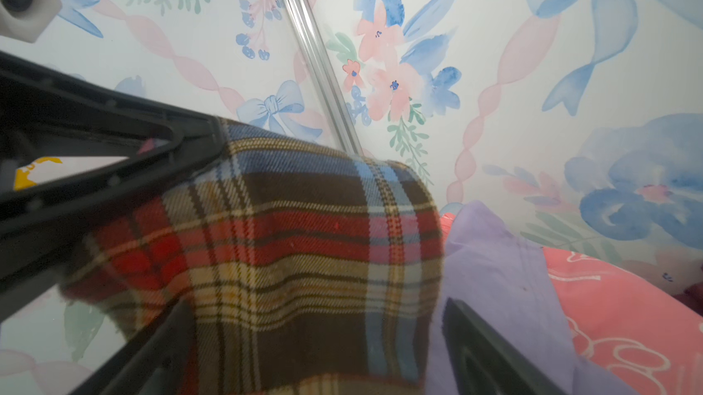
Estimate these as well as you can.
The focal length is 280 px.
Q1. Robot, is the coral-pink cloth @ (639, 333) under 20in from your finger tips? Answer yes or no.
A1. Yes.

Q2. Robot, is the lilac garment @ (495, 266) under 4in from your finger tips? Answer yes or no.
A2. No.

